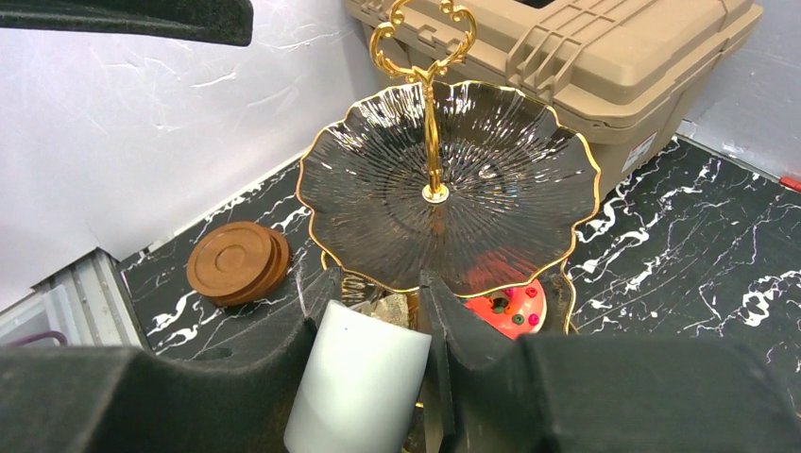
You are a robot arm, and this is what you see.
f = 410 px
**Question:** Which is nearer the gripper: the red sprinkled donut seen at column 505, row 307, or the white cylindrical sweet seen at column 359, row 387? Answer in a sentence.
**Answer:** Comparing distances from the fingertips to the red sprinkled donut seen at column 505, row 307 and to the white cylindrical sweet seen at column 359, row 387, the shorter one belongs to the white cylindrical sweet.

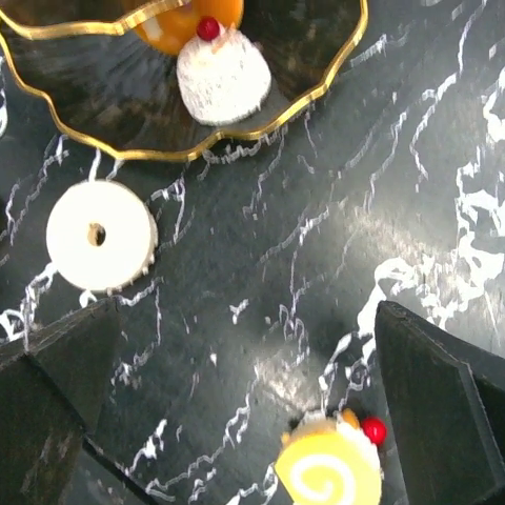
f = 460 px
**Question:** Which is nearer the gripper: the yellow roll cake seen at column 324, row 470, or the white donut seen at column 101, row 235? Answer in a sentence.
**Answer:** Comparing distances from the fingertips to the yellow roll cake seen at column 324, row 470 and to the white donut seen at column 101, row 235, the shorter one belongs to the yellow roll cake.

